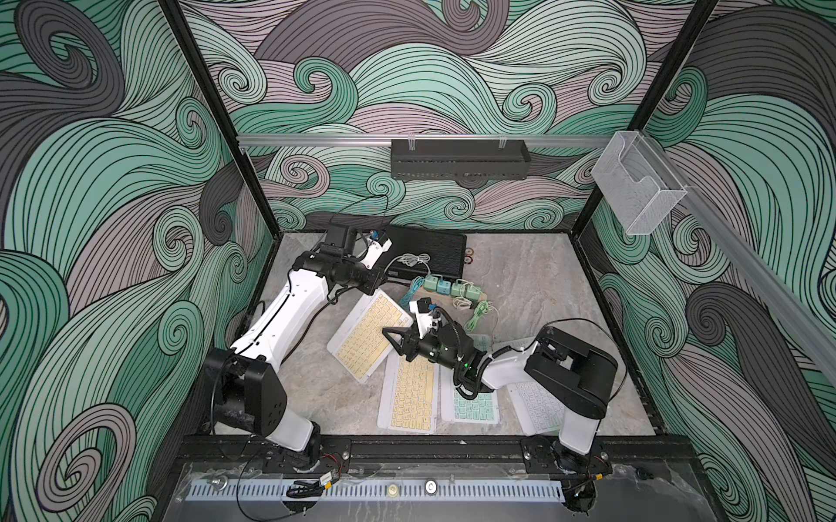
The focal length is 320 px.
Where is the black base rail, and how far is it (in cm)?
(202, 450), 77.0 cm
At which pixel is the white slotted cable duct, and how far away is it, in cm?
(196, 489), 71.0 cm
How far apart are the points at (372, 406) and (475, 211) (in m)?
0.766
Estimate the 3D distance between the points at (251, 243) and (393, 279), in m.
0.516
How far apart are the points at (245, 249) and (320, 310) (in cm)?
34.2
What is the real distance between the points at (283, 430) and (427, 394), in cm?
40.1
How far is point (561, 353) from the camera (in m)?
0.540
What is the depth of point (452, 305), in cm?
97.7
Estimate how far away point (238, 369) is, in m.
0.465
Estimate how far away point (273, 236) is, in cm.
126.4
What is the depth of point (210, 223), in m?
0.888
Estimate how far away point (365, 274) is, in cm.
72.2
